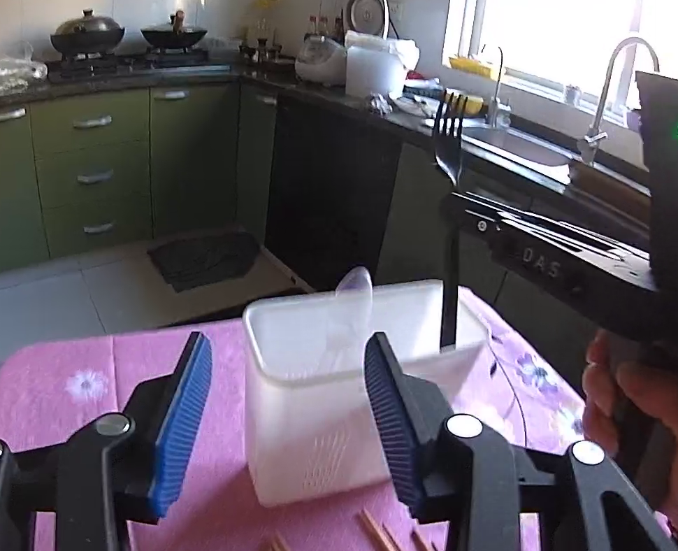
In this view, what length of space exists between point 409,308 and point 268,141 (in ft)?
4.75

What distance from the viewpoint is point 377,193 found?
1236 mm

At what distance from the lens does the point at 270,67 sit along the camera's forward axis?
5.627 feet

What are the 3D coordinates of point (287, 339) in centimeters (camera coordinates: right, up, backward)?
(-3.0, -3.8, -24.9)

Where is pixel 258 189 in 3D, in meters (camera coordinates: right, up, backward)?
(-0.334, 0.356, -1.744)

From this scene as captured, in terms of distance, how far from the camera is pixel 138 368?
376 mm

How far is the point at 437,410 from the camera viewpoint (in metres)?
0.09

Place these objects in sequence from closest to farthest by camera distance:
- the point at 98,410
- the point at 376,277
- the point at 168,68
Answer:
the point at 98,410
the point at 376,277
the point at 168,68

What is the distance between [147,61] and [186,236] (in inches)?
32.29

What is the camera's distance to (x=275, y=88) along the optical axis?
4.783 feet

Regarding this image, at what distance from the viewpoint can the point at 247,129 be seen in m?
1.67

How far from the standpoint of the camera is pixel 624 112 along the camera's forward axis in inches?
42.14

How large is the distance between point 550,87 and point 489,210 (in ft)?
4.79

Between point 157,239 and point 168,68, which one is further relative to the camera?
point 157,239

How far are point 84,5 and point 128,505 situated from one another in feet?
6.92

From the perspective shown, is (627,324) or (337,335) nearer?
(627,324)

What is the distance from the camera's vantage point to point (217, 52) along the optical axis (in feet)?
6.13

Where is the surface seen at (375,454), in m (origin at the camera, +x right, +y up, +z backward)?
(0.028, -0.126, -0.285)

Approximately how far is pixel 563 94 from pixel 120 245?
185.4 cm

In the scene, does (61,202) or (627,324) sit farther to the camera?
(61,202)

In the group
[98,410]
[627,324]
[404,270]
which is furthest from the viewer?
[404,270]

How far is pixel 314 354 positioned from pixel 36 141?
1494 millimetres

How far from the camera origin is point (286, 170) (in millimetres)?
1549
